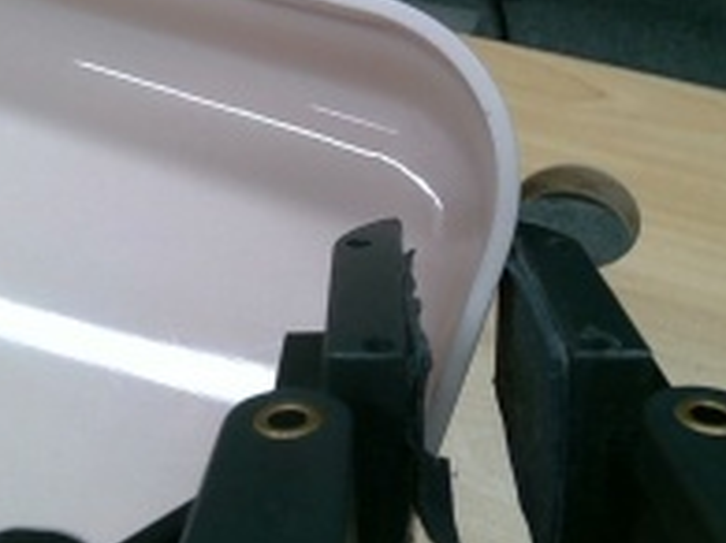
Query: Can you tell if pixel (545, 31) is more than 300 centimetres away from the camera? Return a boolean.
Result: false
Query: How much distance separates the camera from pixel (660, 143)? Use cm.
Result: roughly 32.5 centimetres
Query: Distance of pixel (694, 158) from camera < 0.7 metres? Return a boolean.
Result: true
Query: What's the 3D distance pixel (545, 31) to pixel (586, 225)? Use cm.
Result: roughly 107.8 centimetres
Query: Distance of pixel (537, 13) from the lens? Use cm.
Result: roughly 132.1 centimetres
